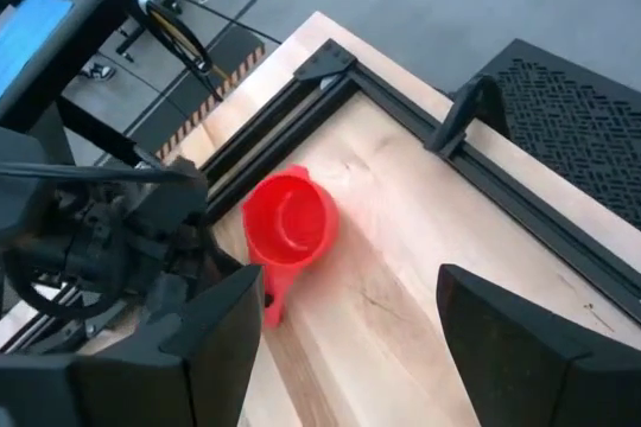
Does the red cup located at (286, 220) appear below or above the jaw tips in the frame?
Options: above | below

above

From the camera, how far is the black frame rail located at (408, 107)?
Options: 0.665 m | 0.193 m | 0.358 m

0.358 m

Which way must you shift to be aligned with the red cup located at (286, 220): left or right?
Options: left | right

left

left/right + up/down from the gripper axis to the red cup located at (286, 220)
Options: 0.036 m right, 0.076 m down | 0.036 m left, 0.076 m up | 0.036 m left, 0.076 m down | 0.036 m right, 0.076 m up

0.036 m left, 0.076 m down

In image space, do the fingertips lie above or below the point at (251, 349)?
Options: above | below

above

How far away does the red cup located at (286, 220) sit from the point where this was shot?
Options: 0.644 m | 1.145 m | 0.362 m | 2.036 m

0.362 m

